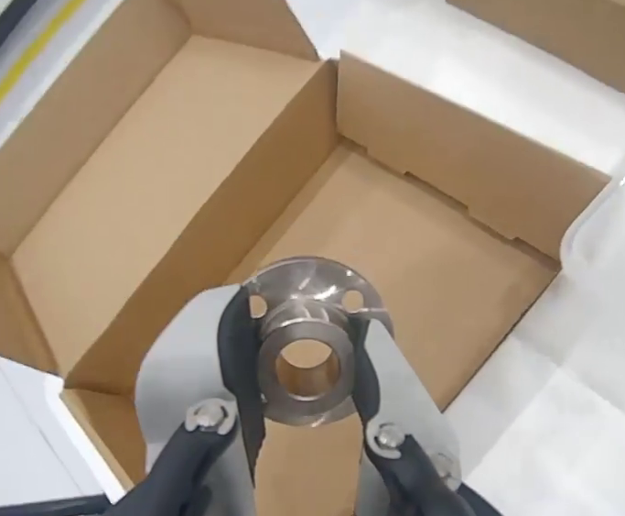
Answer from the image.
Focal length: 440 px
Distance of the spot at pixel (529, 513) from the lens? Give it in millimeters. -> 247 millimeters.
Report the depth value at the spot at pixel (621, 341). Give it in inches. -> 11 inches.
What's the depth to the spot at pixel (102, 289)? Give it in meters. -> 0.33 meters.
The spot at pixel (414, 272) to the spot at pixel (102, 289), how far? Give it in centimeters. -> 24 centimeters.
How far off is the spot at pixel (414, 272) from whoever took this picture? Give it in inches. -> 13 inches.
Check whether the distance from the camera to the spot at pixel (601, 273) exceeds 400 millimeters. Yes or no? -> No.
